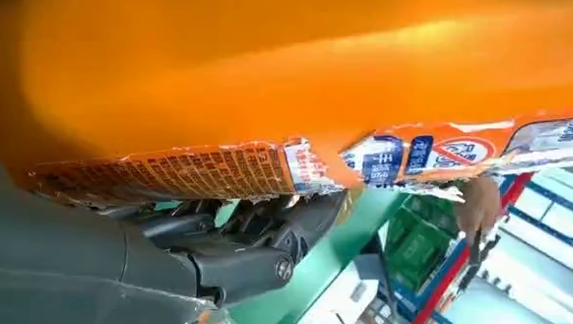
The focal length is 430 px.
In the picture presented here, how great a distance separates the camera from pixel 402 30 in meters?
0.079

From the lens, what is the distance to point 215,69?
3.20 inches

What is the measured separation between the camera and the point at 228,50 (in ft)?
0.267

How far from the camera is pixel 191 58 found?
0.265 ft

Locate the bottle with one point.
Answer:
[314, 29]
